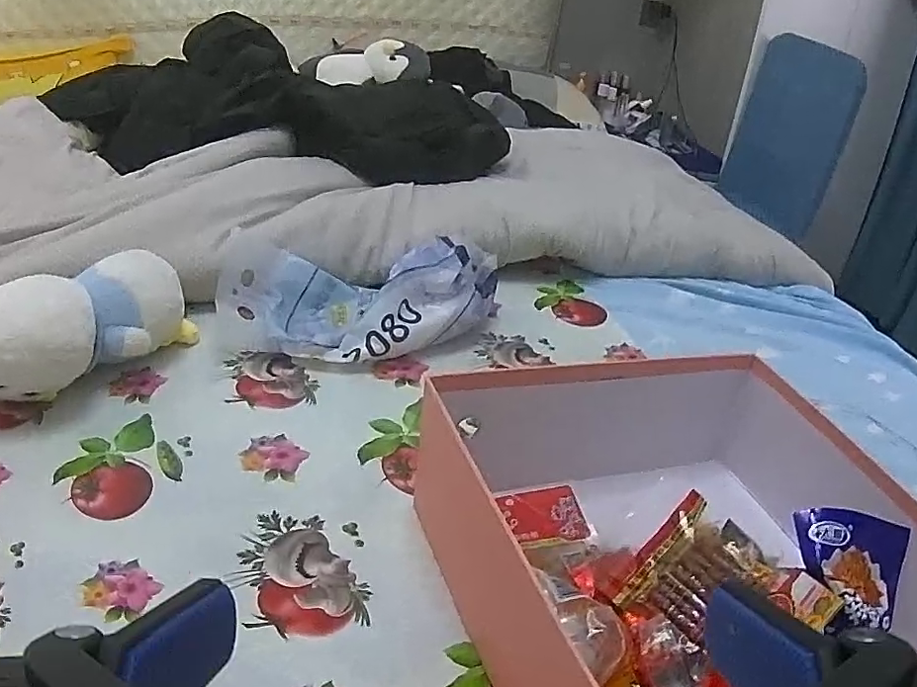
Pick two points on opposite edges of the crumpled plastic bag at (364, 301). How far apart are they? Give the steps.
Actual size ≈ 29.4 cm
Edge pixels: (216, 301), (496, 302)
Size in pixels = √((496 - 216)² + (302 - 301)²) = 280 px
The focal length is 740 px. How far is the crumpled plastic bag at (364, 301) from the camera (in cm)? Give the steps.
Depth = focal length · actual size / size in pixels = 740 · 29.4 / 280 = 77.7 cm
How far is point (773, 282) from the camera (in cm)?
103.4
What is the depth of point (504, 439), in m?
0.58
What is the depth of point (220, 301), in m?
0.70
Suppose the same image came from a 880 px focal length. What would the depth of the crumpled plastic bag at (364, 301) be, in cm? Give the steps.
Depth = focal length · actual size / size in pixels = 880 · 29.4 / 280 = 92.4 cm
